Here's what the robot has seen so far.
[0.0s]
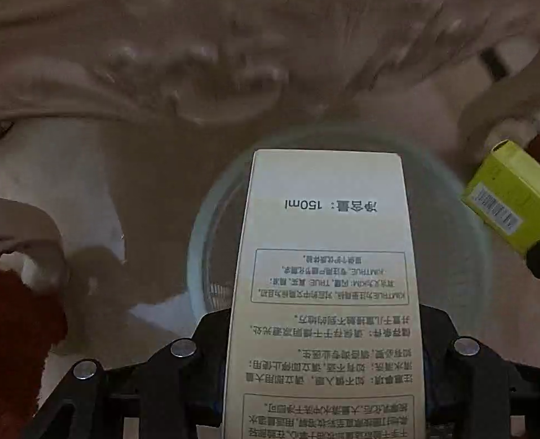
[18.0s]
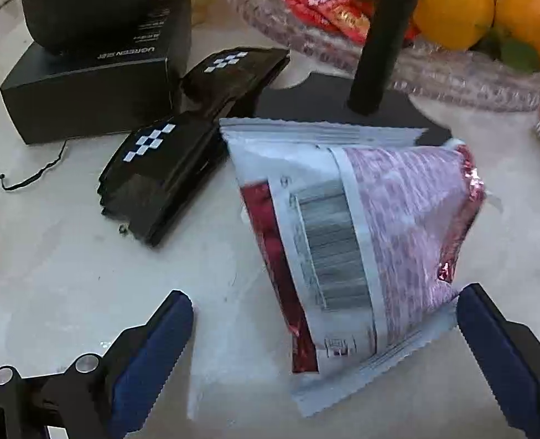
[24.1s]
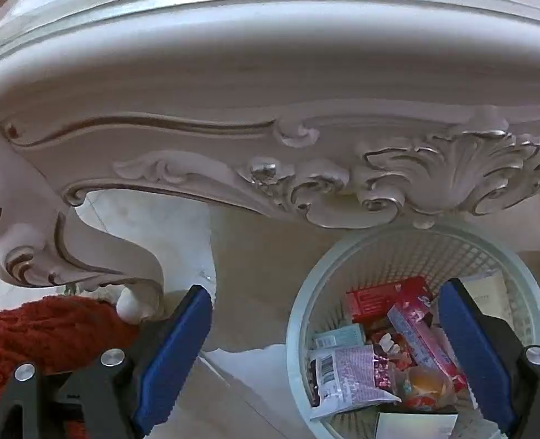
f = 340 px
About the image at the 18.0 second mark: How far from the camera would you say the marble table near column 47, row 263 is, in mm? 127 mm
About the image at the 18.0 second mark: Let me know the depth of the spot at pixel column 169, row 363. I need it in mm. 96 mm
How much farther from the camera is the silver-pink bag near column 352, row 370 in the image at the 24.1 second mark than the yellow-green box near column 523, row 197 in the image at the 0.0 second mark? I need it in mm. 149 mm
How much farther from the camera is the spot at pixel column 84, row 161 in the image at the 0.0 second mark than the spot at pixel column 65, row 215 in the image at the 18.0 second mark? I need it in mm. 346 mm
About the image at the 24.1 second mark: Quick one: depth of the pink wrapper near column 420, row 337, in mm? 294 mm
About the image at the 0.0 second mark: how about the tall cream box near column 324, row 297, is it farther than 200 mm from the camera nope
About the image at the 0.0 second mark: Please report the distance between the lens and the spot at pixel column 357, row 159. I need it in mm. 109 mm
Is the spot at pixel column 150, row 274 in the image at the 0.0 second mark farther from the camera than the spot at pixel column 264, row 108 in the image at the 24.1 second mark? yep
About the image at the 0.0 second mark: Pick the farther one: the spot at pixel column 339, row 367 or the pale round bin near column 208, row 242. the pale round bin near column 208, row 242
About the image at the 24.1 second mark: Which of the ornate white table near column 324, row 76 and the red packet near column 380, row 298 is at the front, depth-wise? the ornate white table
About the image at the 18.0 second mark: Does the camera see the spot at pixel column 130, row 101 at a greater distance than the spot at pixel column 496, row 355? yep
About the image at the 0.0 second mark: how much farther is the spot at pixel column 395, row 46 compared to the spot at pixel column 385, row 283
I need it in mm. 96 mm
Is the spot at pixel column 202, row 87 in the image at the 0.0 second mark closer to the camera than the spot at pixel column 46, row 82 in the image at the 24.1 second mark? nope
